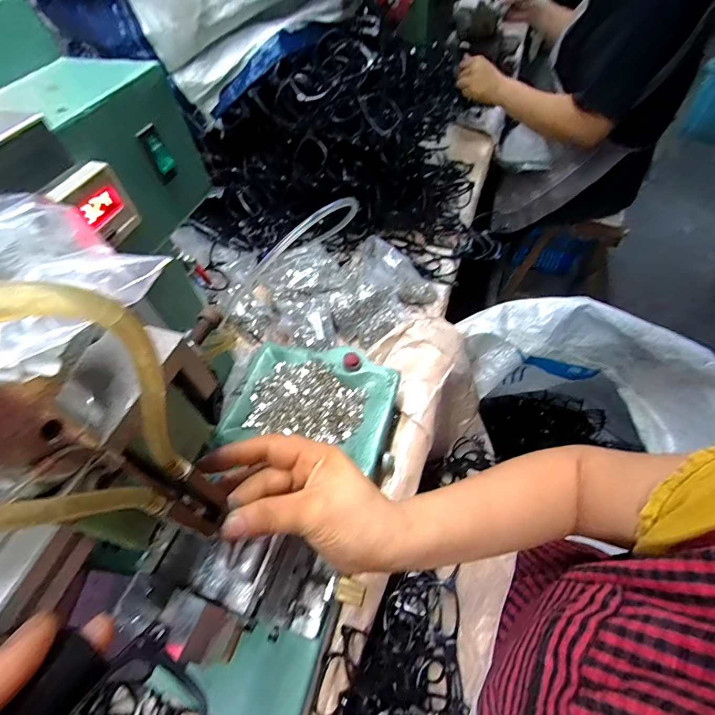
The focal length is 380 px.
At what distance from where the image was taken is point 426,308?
651mm

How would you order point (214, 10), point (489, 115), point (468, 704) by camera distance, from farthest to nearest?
point (489, 115)
point (214, 10)
point (468, 704)

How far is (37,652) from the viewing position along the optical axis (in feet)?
0.42

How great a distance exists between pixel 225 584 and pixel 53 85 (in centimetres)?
31.6

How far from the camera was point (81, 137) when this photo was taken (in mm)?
189

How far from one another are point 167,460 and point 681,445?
1.00 meters

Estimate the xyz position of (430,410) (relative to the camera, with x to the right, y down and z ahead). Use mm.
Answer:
(98, 72, 516)

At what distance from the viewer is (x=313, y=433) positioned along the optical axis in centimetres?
44.1

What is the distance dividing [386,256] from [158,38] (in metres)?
0.42

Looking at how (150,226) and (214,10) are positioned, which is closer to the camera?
(150,226)

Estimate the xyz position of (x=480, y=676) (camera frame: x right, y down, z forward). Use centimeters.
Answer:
(12.5, 32.5, 38.9)

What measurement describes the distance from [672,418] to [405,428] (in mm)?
644

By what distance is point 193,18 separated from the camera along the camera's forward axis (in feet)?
1.68

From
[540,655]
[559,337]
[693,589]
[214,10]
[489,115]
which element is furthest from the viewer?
[489,115]

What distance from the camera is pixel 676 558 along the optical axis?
22.5cm

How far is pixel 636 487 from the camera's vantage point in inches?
11.48

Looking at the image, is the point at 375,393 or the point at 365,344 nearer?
the point at 375,393

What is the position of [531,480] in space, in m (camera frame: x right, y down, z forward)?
(0.147, 0.104, 0.324)

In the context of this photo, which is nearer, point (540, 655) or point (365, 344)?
point (540, 655)

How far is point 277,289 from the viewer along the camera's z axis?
2.005ft

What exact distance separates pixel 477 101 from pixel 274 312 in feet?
6.90

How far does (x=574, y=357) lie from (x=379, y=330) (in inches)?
14.91

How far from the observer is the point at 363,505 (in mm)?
246
